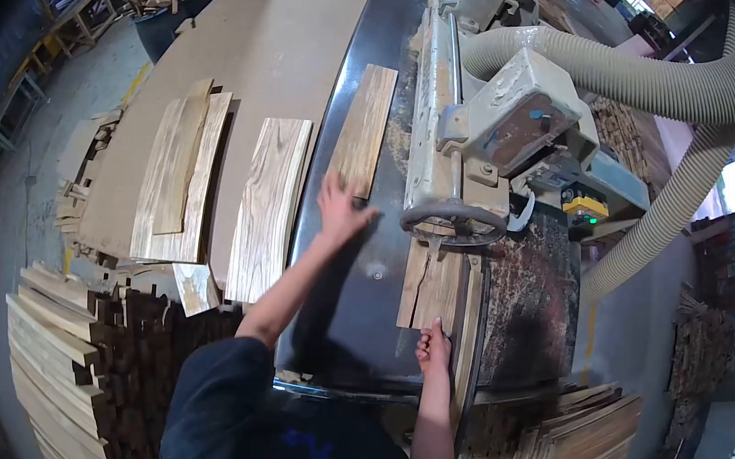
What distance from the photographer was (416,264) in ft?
2.121

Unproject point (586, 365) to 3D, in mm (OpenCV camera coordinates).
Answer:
(1758, 1081, 1516)

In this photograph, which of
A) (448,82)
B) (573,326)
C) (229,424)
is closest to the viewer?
(229,424)

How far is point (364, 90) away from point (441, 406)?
83.7cm

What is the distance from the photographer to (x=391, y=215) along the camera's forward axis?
68.0 centimetres

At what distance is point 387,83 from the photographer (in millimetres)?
778

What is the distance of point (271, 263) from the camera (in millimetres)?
620

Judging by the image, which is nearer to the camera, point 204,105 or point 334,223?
point 334,223

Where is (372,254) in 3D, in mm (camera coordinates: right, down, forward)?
(12, 60, 654)

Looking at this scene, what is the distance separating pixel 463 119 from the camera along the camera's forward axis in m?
0.508

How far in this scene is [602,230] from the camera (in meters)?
0.755

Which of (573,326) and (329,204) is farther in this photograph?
(573,326)

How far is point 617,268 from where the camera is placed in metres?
0.634

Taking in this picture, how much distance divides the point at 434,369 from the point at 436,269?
0.778 ft

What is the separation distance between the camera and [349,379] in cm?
59.8

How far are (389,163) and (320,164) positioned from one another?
18.0cm

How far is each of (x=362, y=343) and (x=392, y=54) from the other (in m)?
0.903

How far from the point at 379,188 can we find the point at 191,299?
0.547 metres

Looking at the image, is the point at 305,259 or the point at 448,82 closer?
the point at 305,259

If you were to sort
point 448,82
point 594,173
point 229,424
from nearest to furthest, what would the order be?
point 229,424 → point 594,173 → point 448,82

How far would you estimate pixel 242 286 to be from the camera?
594mm

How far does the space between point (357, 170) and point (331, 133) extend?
140 millimetres

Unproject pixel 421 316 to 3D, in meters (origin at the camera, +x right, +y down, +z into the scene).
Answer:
(0.124, 0.200, 0.616)
